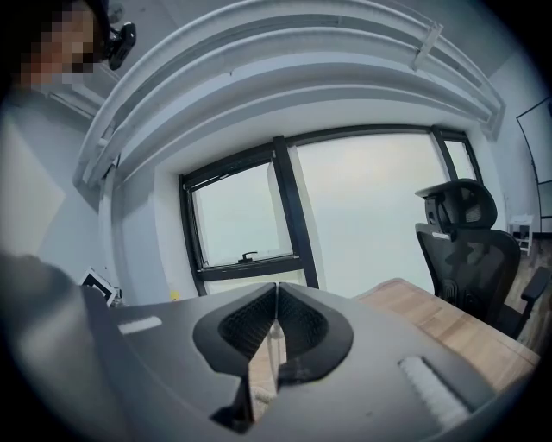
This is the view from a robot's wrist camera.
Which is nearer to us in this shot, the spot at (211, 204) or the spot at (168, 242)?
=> the spot at (168, 242)
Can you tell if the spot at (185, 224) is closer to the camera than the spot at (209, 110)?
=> no
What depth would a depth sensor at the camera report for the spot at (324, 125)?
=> 0.798 metres
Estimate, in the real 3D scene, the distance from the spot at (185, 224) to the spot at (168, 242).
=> 0.215 metres
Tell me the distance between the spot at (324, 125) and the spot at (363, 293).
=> 1.082 metres
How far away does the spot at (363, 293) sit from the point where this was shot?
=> 0.505 metres
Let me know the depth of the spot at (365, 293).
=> 0.499 metres
